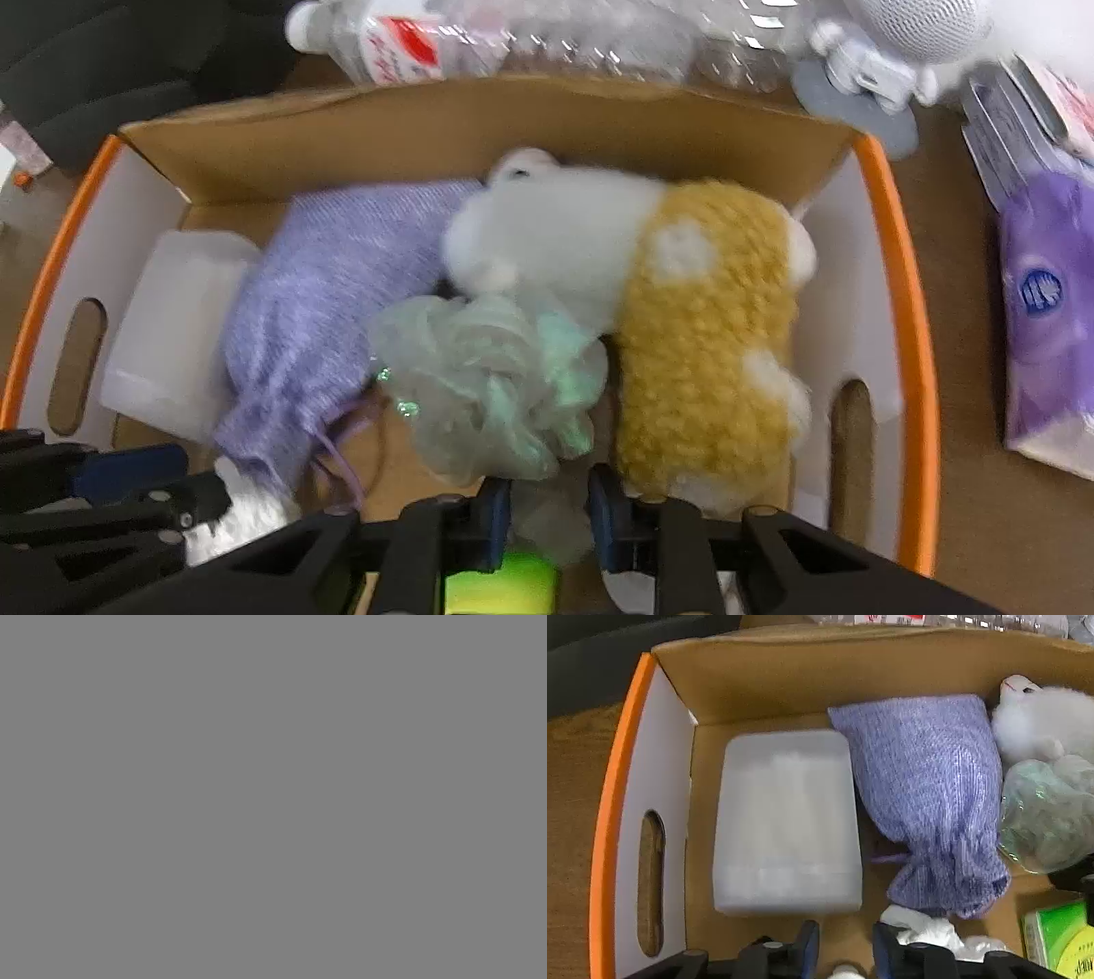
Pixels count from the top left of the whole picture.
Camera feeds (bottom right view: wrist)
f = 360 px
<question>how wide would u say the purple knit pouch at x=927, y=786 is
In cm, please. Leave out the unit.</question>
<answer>6.1</answer>
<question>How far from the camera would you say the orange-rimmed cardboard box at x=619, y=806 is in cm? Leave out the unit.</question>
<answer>12.6</answer>
